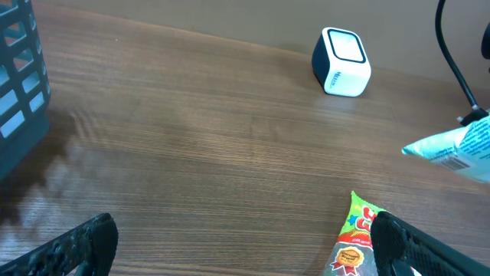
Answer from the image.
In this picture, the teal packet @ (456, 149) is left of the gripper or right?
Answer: Right, judging by the image.
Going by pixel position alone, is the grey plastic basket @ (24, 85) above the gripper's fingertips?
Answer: Yes.
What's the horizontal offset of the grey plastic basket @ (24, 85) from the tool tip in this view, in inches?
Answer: 7.6 in to the left.
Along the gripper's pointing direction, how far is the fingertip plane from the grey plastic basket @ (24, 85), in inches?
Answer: Something like 5.6 in.
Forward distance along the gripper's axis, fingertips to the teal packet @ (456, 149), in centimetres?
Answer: 8.4 cm more.
